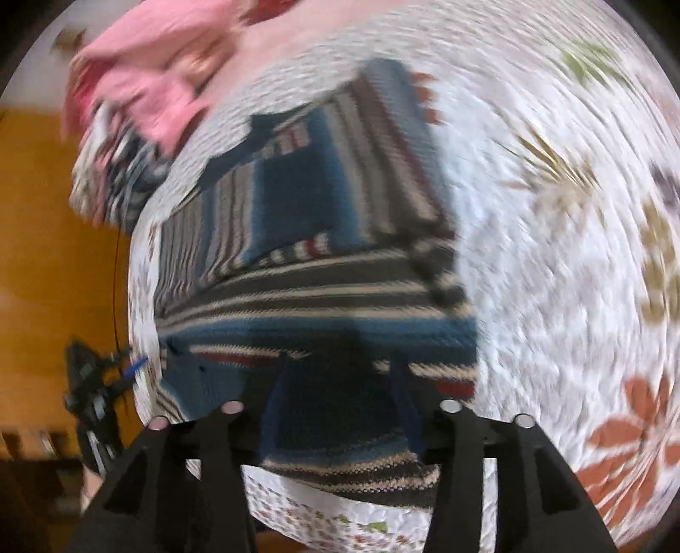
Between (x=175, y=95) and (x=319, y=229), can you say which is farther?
(x=175, y=95)

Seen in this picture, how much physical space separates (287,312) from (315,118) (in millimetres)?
200

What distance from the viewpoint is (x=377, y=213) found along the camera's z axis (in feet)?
0.572

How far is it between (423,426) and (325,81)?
0.357 metres

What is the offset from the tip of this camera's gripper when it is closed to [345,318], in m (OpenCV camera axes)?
(0.003, -0.014, 0.074)

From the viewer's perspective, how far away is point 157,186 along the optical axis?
20.65 inches

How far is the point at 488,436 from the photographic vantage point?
0.064 meters

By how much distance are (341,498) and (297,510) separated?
0.082 metres

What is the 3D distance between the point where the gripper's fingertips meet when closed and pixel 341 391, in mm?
84

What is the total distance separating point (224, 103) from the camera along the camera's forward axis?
0.392 metres

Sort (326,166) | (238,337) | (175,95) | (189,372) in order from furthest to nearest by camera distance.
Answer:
(175,95) > (189,372) > (238,337) > (326,166)

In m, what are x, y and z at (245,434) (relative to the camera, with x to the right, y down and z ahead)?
(-0.030, 0.046, 0.070)

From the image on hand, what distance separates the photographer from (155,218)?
0.506 meters

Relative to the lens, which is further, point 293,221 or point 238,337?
point 238,337

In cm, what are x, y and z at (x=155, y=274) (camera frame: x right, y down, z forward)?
(-40.9, -3.3, 47.3)

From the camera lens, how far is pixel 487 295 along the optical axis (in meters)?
0.154

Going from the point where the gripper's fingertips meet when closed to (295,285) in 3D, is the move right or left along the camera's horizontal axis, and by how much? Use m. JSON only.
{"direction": "left", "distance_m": 0.042}

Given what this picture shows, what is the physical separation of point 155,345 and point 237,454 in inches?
21.20

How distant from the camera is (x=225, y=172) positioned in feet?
1.023

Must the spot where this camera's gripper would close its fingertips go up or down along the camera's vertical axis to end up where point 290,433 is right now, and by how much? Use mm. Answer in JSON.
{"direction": "down", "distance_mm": 105}

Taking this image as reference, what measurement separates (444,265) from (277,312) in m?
0.158

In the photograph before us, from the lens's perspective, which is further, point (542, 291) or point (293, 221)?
point (293, 221)

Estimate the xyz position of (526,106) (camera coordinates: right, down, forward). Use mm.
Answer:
(151, -148, 129)

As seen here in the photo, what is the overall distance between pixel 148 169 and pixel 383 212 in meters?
0.625

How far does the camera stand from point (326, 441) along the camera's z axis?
0.203 meters

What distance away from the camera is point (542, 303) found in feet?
0.430

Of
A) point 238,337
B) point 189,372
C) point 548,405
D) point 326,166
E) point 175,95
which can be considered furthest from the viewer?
point 175,95
